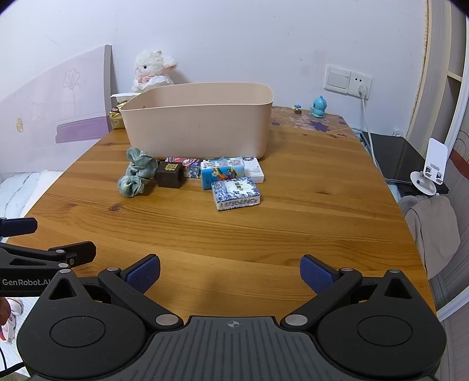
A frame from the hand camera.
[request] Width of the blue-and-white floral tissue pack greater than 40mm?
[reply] yes
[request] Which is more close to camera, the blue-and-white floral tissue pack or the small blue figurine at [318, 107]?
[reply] That's the blue-and-white floral tissue pack.
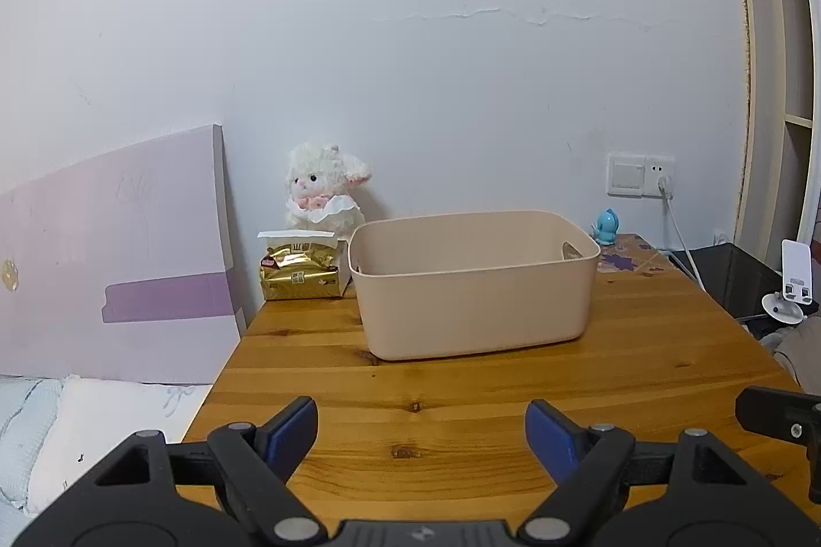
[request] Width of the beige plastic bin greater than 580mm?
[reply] no
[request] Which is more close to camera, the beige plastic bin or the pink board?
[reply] That's the beige plastic bin.
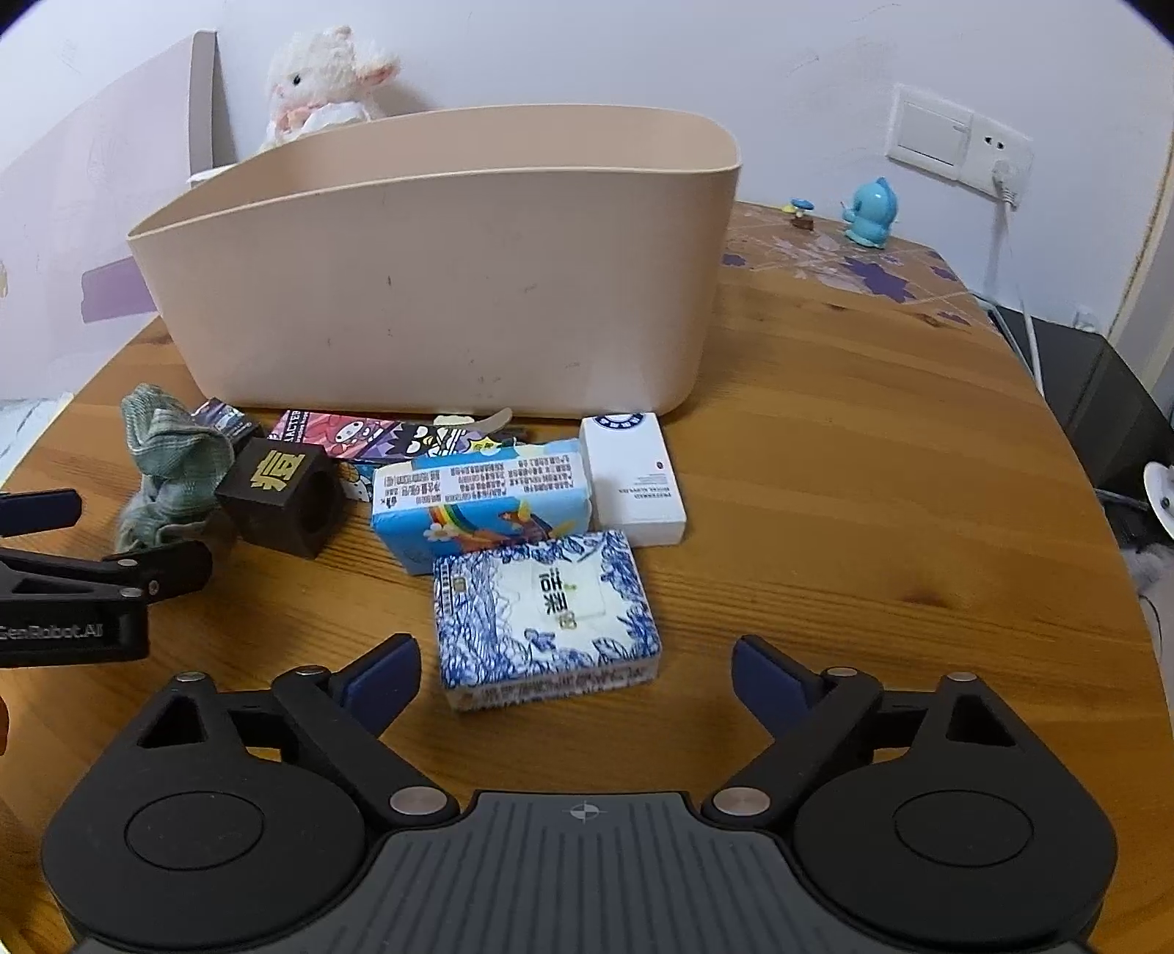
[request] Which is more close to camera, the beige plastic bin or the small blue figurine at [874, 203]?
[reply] That's the beige plastic bin.
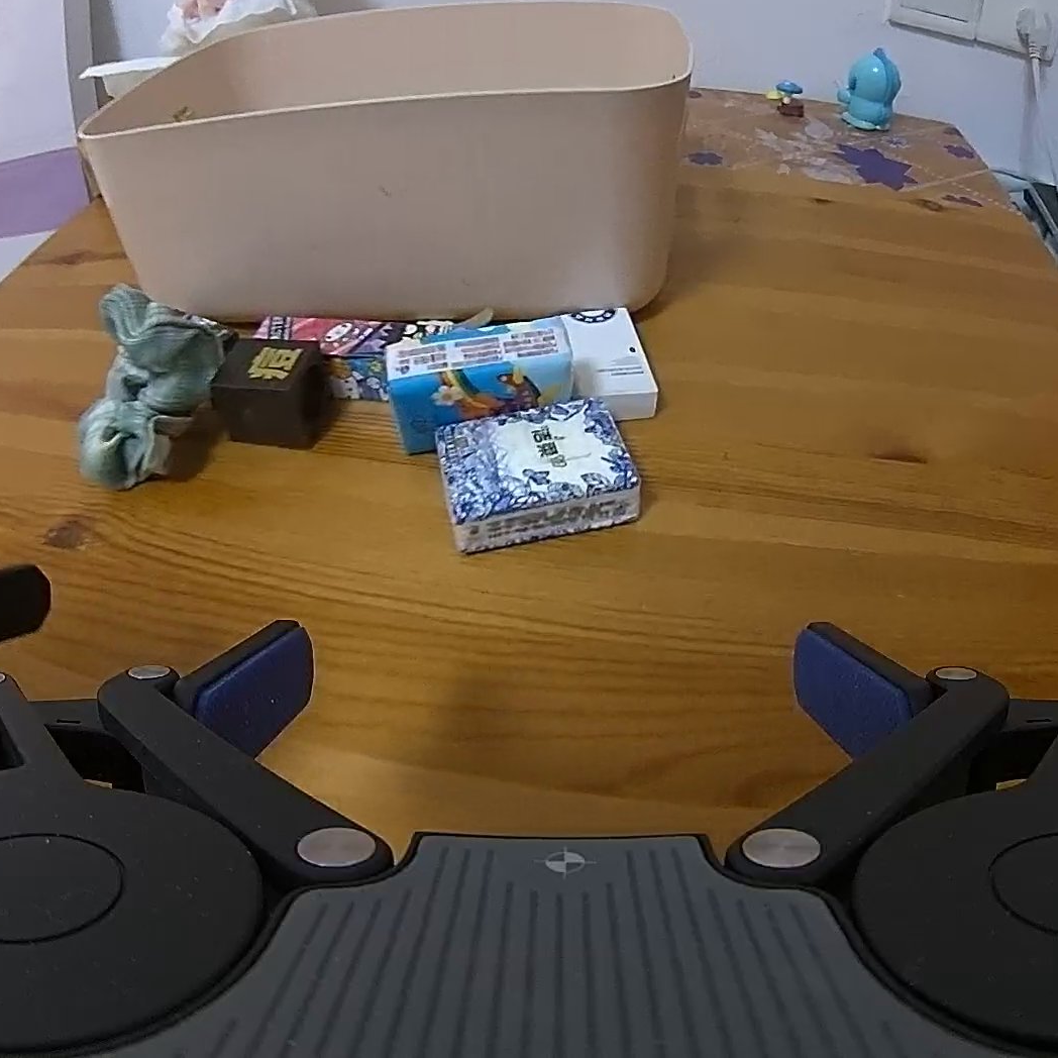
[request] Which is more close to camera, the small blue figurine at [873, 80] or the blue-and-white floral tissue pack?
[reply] That's the blue-and-white floral tissue pack.
